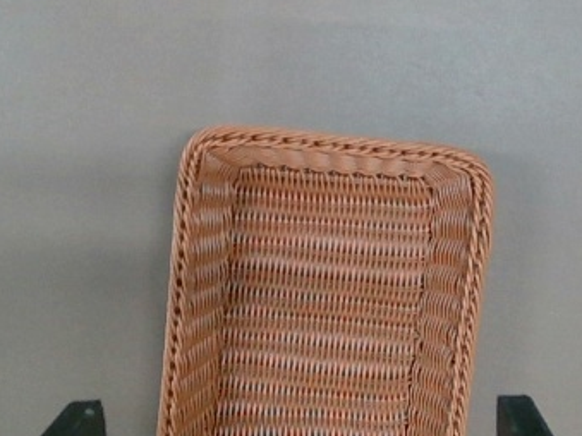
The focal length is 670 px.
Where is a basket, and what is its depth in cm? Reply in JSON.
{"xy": [328, 260], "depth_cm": 56.9}
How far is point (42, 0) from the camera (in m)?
0.554
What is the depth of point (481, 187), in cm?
51.0
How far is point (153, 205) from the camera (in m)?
0.569
